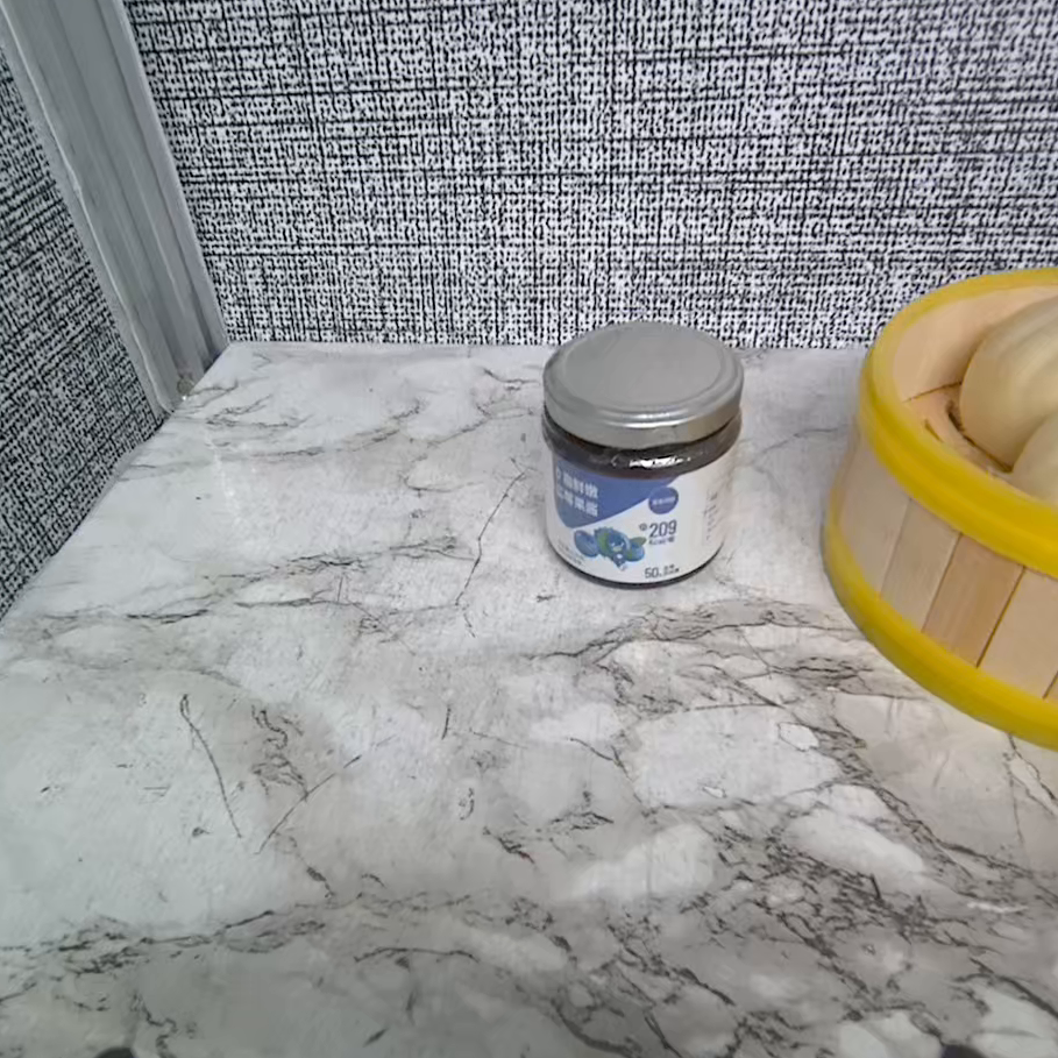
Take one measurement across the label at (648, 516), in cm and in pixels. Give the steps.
Actual size: about 6.0 cm
Endpoints: (545, 516), (724, 516)
Apparent size = 724 - 545 = 179 px
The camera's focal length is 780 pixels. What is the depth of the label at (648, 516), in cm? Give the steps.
Depth = focal length * actual size / apparent size = 780 * 6.0 / 179 = 26.1 cm
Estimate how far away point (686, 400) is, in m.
0.236
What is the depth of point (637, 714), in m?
0.238
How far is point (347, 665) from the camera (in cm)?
25.8
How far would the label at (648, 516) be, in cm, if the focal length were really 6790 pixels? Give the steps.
Depth = focal length * actual size / apparent size = 6790 * 6.0 / 179 = 227.6 cm
